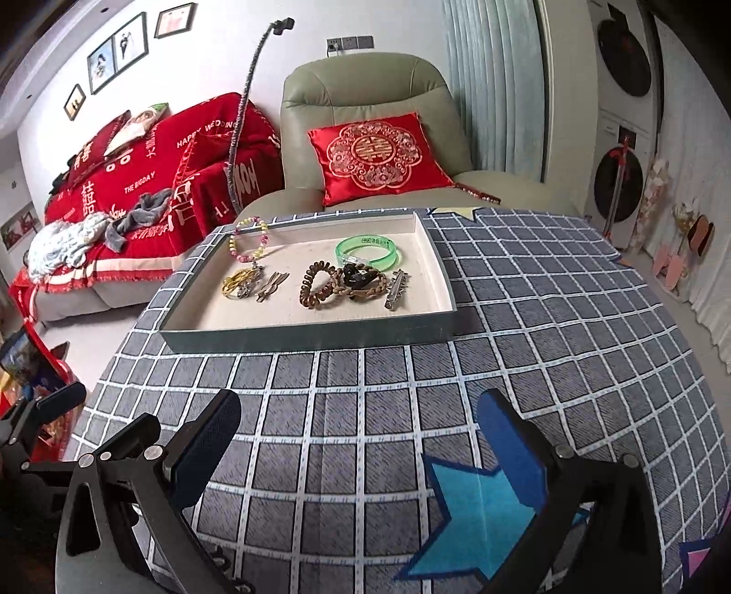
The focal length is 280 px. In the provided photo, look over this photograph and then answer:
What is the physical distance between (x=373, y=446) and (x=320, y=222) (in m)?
0.308

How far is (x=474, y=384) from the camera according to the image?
20.3 cm

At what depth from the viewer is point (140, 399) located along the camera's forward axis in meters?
0.218

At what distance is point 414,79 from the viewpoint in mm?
873

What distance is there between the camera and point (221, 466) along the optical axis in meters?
0.170

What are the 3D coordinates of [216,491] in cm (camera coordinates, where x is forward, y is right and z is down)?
(15.4, -10.3, 13.0)

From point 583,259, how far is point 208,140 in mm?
1214

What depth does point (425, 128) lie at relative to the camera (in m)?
0.915

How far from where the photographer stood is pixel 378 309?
10.89 inches

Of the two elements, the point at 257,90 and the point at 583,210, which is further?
the point at 257,90

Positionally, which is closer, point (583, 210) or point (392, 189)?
point (392, 189)

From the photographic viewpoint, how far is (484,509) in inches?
5.18

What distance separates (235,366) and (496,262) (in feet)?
1.053

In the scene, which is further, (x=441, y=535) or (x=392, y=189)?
(x=392, y=189)

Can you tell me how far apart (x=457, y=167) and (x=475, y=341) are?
1013 mm

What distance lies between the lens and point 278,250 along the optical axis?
390mm

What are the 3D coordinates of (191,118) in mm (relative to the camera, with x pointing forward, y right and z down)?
(1081, -925, -1076)
